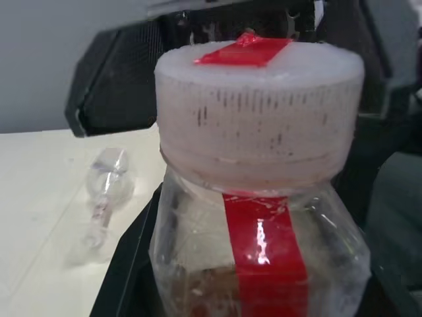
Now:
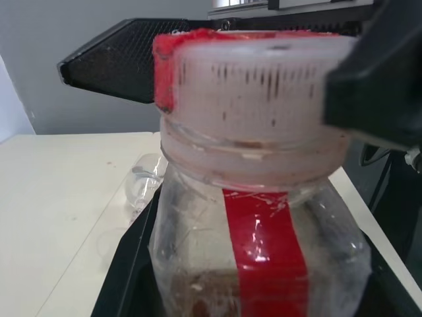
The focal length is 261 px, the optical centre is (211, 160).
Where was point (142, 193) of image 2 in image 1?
[104, 188]
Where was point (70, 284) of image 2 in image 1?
[34, 284]
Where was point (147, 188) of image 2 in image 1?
[109, 182]
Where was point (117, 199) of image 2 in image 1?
[79, 196]
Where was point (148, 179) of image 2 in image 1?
[109, 173]
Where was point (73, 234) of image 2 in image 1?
[34, 234]
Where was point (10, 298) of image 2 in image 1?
out of view
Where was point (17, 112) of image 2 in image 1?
out of view
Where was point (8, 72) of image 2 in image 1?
out of view
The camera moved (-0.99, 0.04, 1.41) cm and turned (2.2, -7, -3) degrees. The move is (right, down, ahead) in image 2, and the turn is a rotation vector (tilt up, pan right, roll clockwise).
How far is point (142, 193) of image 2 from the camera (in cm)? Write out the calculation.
Match in image 1: (104, 188)
Lens distortion: small
Without the rotation = (104, 188) rotated by (-2.2, 7, 3) degrees = (138, 192)
Parallax in x = 138 - 142 = -4 px, too small to triangulate
Depth by eye ≈ 35.6 cm
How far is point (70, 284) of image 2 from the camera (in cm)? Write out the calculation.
Match in image 1: (34, 284)
Lens distortion: small
Without the rotation = (34, 284) rotated by (-2.2, 7, 3) degrees = (69, 279)
Parallax in y = 279 - 284 = -5 px, too small to triangulate
Depth by eye ≈ 28.4 cm
